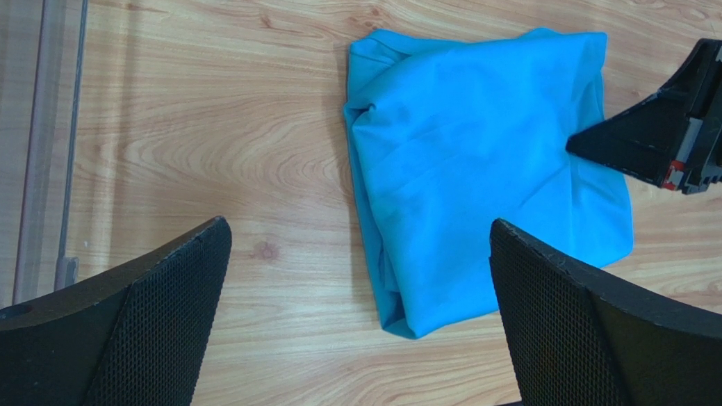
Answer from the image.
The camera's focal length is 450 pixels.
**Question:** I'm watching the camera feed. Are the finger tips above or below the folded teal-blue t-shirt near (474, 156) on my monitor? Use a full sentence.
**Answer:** The finger tips appear below the folded teal-blue t-shirt near (474, 156) in the image.

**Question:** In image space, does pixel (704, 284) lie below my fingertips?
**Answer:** Yes.

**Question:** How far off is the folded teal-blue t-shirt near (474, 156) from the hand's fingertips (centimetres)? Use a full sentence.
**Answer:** The Euclidean distance from the gripper fingertips to the folded teal-blue t-shirt is 18.7 cm.

